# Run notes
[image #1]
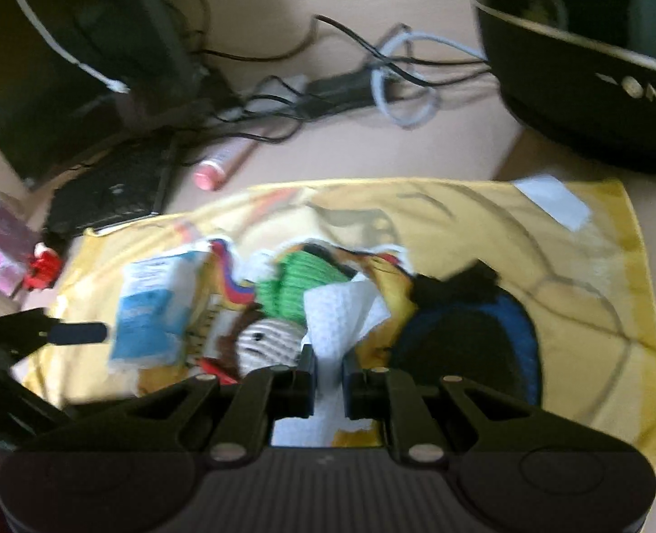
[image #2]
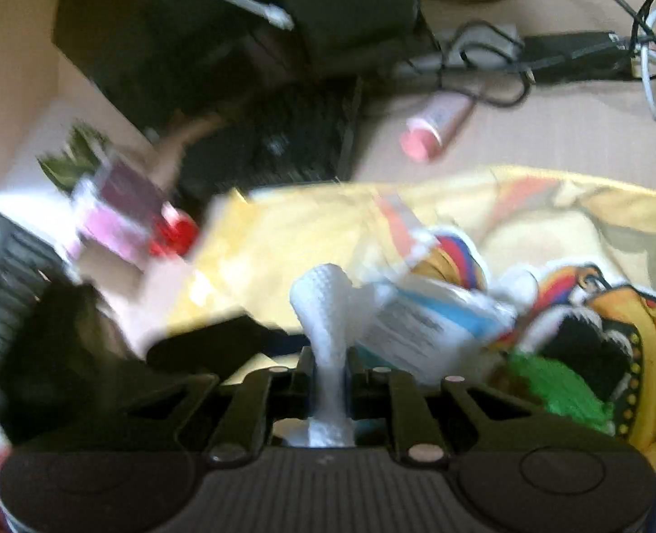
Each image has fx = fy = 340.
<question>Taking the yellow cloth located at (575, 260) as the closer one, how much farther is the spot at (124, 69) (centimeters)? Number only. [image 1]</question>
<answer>10.5</answer>
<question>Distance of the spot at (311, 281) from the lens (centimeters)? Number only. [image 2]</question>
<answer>14.9</answer>
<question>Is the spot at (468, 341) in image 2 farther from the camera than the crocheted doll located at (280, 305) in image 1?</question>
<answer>no</answer>
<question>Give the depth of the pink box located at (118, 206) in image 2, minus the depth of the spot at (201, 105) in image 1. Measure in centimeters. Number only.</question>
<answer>22.4</answer>
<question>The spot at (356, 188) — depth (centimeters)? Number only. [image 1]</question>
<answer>30.4</answer>
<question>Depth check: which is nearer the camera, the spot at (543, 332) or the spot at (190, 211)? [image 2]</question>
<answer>spot at (543, 332)</answer>
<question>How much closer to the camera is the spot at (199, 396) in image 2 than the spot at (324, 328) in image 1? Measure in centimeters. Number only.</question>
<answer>5.9</answer>
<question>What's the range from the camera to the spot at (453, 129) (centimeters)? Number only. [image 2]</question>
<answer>28.7</answer>
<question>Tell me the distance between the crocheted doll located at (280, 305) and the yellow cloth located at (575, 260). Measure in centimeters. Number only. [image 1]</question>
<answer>21.5</answer>
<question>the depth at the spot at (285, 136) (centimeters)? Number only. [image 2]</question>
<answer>38.4</answer>
